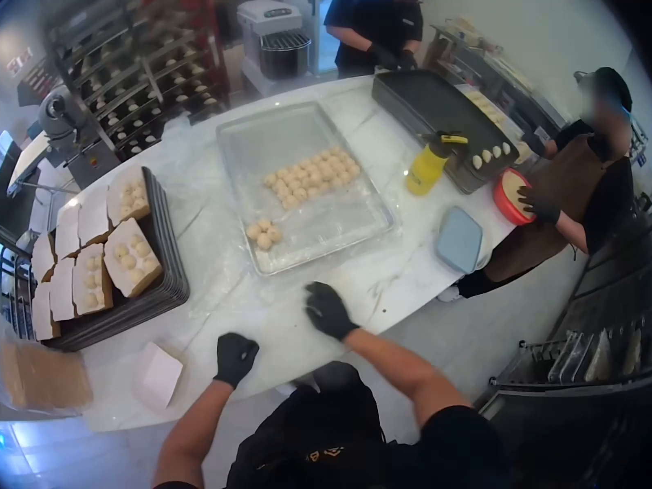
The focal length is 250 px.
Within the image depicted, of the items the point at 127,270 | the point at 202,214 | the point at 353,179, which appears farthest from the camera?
the point at 353,179

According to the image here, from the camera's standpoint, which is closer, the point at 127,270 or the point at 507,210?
the point at 127,270

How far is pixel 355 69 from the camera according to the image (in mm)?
1103

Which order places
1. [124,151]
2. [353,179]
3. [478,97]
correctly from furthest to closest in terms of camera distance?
[478,97], [124,151], [353,179]

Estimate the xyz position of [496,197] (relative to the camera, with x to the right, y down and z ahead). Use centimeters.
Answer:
(65.0, -17.2, 76.9)

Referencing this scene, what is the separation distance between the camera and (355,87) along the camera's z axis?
3.041ft

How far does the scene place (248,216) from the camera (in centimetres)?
64.3

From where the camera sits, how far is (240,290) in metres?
0.579

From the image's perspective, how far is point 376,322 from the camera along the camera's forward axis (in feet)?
2.028

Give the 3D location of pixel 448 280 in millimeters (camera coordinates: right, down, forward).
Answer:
(355, 103, 651)

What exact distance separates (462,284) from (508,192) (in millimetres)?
617

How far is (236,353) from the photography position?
51.4 centimetres

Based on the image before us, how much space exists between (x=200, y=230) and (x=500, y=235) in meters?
0.957

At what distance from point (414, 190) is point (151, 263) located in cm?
73.5

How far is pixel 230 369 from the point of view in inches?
19.34

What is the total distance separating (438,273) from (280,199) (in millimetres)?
489

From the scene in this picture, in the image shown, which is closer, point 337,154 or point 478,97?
point 337,154

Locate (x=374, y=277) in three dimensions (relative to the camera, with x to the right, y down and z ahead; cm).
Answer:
(12.7, 8.5, 64.0)

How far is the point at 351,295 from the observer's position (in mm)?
622

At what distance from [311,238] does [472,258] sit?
494 millimetres

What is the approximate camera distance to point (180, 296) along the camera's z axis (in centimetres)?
51.6

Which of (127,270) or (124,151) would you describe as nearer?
(127,270)

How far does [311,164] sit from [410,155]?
0.393 metres
